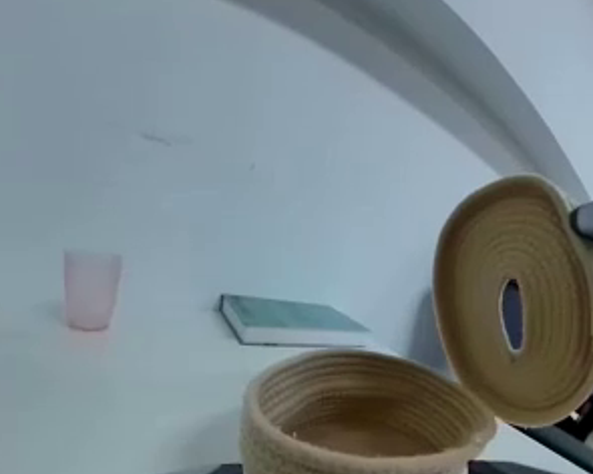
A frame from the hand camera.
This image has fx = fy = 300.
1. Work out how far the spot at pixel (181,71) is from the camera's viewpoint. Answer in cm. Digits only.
52.4
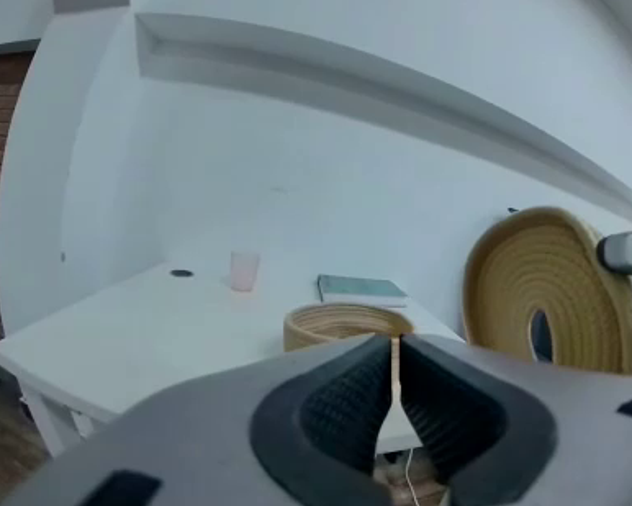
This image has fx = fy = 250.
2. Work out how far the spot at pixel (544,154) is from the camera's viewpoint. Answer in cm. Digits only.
79.0
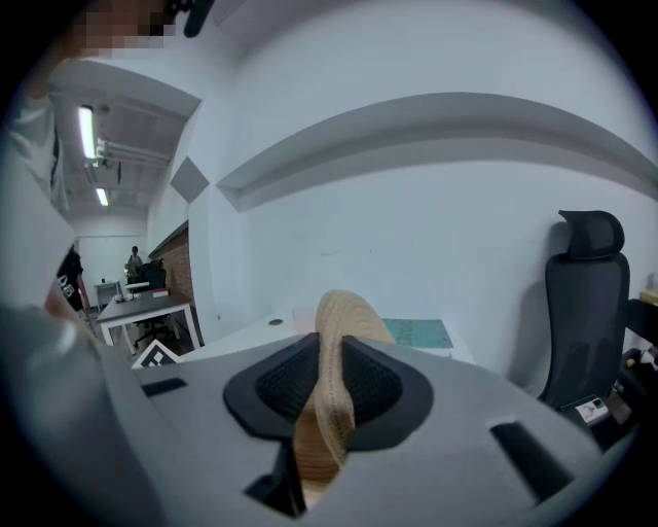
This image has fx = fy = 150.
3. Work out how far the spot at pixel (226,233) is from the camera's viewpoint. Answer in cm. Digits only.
79.4
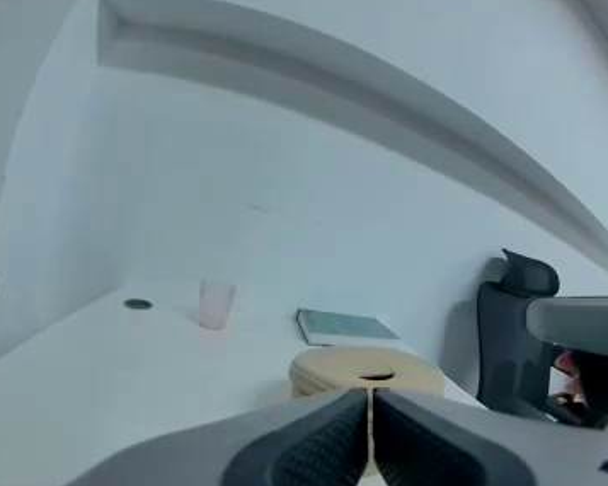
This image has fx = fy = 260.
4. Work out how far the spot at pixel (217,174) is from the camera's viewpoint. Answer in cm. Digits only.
67.9
